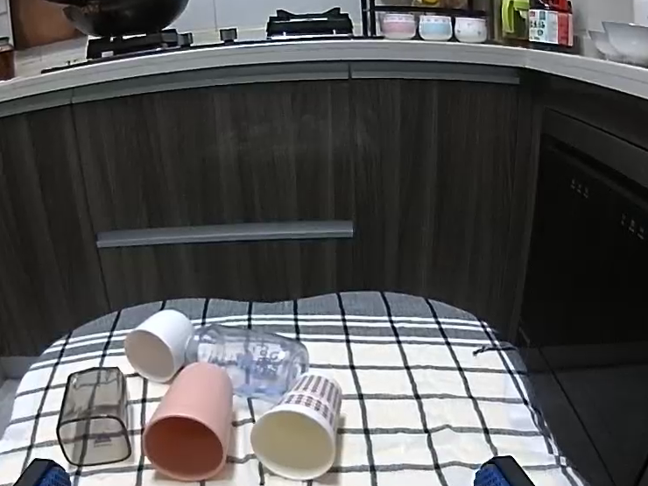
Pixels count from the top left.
- Depth estimate for the pink cup at pixel x=187, y=431, please.
- 18.5in
- What depth does the camera see the white cup at pixel x=154, y=348 at?
- 23.3in
- Hey, how wide's the white cup at pixel x=154, y=348?
- 2.8in
- Compute the norm of the vector from the pink cup at pixel x=187, y=431 to the white cup at pixel x=154, y=348.
- 5.9in
